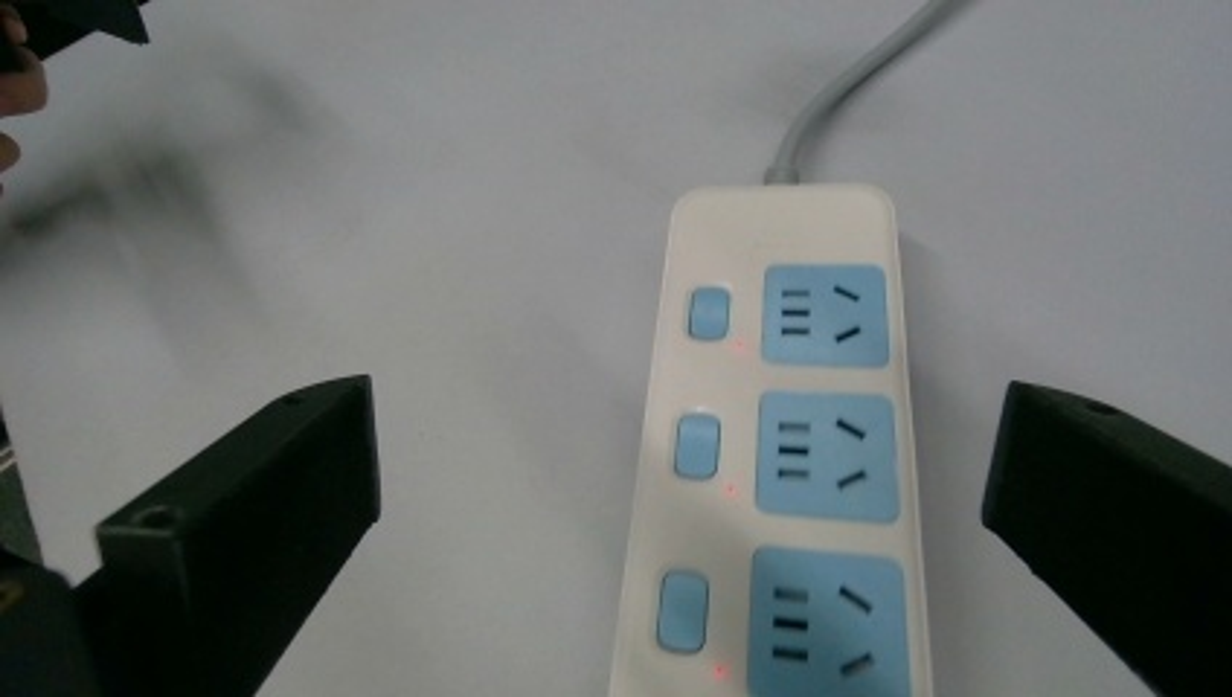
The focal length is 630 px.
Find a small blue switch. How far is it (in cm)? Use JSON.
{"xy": [687, 588], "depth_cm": 15.2}
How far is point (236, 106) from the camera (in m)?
0.351
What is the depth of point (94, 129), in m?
0.371
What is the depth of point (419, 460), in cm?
21.7
